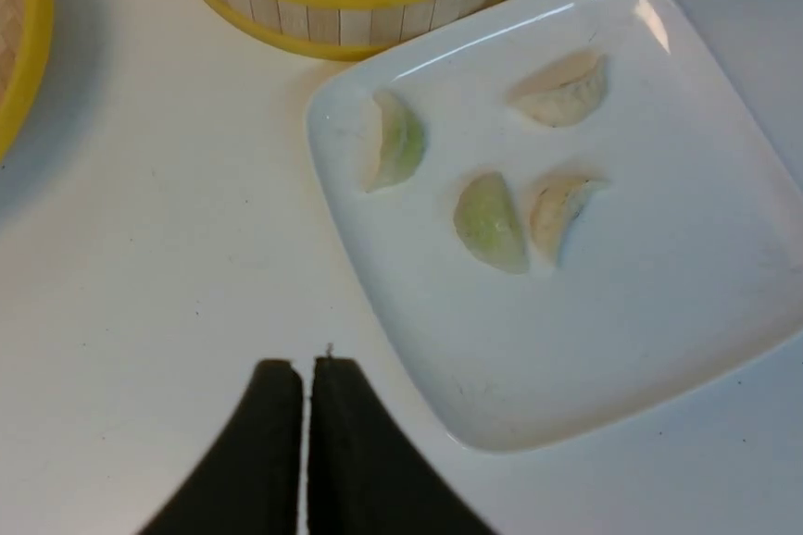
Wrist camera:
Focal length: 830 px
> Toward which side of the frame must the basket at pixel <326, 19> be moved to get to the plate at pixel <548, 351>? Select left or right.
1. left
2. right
2
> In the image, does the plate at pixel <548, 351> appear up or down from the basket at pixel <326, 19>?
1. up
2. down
2
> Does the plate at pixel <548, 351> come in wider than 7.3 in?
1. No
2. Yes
2
